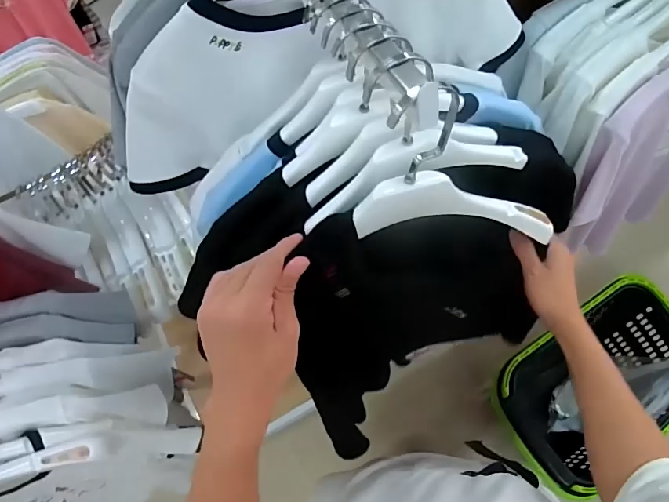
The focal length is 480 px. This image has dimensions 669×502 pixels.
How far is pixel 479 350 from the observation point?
4.790 feet

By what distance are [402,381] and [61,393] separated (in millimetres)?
1097

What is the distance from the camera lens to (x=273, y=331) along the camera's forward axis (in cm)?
35.2

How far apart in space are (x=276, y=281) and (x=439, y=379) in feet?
3.760

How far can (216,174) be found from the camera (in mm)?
517

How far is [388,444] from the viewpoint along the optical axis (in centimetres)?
126.3

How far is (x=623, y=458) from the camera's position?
0.360 metres

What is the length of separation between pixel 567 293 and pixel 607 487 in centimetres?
21.5

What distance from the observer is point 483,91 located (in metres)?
0.505

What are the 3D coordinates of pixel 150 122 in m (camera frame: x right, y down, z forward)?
(-0.203, -0.145, 0.489)

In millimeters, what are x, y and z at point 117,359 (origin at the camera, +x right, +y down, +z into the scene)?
(-279, 124, 555)

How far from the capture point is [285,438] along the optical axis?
1.263 m

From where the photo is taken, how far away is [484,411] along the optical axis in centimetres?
128.7

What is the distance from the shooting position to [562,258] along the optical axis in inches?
19.69

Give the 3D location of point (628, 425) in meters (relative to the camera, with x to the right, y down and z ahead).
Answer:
(0.276, 0.159, 0.372)
